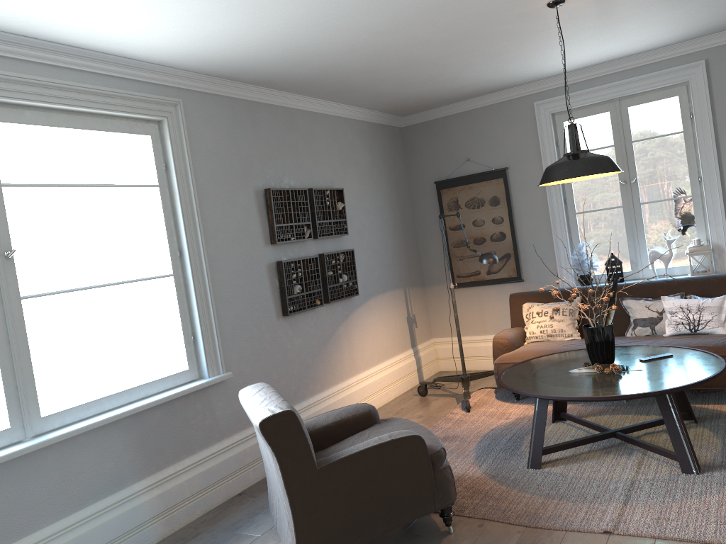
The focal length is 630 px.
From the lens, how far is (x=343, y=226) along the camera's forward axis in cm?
545

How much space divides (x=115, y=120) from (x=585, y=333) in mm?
3100

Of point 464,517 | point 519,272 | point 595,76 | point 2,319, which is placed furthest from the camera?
point 519,272

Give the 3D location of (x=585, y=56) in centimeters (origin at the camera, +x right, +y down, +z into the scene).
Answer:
(185, -176, 522)

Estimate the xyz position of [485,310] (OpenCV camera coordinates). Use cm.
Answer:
(126, 44, 647)

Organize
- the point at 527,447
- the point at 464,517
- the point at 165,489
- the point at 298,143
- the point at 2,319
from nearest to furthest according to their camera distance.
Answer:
the point at 2,319 → the point at 464,517 → the point at 165,489 → the point at 527,447 → the point at 298,143

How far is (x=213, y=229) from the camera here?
4.19 meters

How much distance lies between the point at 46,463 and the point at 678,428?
3242mm

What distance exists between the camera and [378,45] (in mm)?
4108

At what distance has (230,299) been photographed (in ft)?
13.9

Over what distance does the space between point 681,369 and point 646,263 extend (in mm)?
2291

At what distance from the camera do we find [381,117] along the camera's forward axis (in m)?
6.31

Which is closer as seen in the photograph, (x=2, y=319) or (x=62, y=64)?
(x=2, y=319)

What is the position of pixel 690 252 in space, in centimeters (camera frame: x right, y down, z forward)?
(275, -13, 528)

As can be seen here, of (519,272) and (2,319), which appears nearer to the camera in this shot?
(2,319)

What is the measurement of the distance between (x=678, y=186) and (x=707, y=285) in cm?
104

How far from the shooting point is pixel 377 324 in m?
5.86

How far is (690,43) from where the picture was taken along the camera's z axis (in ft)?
17.2

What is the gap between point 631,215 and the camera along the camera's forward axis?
5688 millimetres

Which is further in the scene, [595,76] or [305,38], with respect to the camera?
[595,76]

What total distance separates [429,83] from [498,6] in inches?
64.0

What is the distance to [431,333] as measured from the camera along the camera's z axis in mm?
6798

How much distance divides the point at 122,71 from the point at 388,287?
3.23 meters
